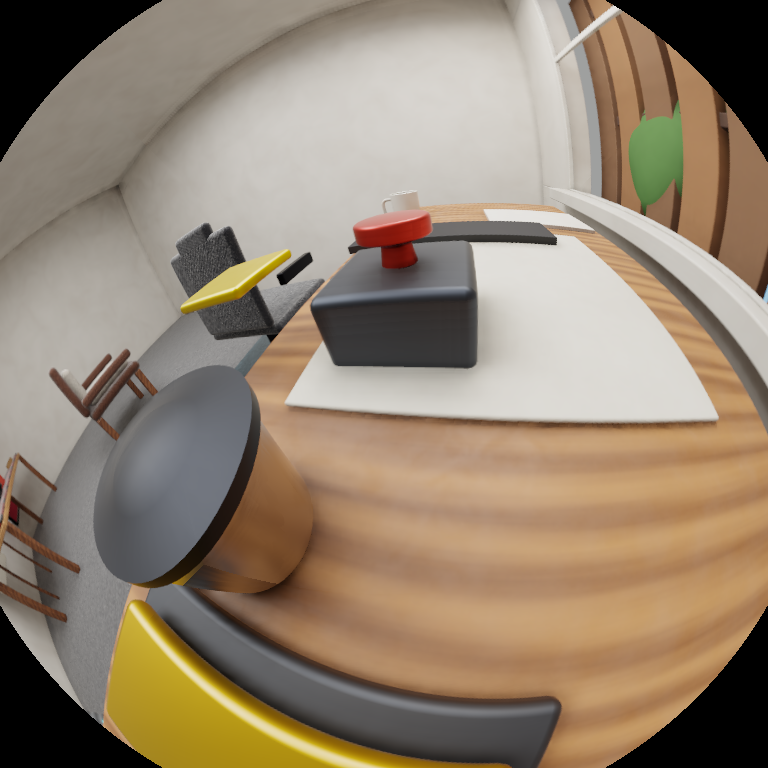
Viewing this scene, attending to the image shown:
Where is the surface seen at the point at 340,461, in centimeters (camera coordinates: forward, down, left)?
(19.0, 5.7, 3.2)

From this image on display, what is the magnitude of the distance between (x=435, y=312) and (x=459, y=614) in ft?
0.64

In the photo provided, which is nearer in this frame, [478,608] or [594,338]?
[478,608]

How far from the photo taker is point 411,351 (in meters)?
0.22

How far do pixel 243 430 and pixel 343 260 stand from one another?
2.60 m

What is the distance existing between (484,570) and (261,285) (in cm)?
332.9

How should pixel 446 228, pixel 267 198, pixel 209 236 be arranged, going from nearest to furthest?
pixel 446 228 → pixel 209 236 → pixel 267 198

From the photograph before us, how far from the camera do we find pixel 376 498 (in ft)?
0.54

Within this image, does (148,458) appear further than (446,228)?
No

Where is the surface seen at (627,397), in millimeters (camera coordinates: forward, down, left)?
(155, 11, -200)

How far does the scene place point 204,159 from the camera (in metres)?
1.64

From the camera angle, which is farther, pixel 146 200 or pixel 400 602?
pixel 146 200

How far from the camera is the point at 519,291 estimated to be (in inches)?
11.53

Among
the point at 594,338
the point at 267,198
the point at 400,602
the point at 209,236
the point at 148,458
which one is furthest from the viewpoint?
the point at 267,198

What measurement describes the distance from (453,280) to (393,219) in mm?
72

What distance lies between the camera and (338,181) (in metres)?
1.79

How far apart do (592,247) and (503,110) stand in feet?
6.04

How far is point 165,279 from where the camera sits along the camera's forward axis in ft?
9.89

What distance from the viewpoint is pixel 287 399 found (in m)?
0.24

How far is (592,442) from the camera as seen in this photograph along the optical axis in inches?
5.88

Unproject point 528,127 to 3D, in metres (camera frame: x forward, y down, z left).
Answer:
(1.088, -1.871, -1.054)

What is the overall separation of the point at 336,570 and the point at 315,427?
0.387ft

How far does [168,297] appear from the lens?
3265mm
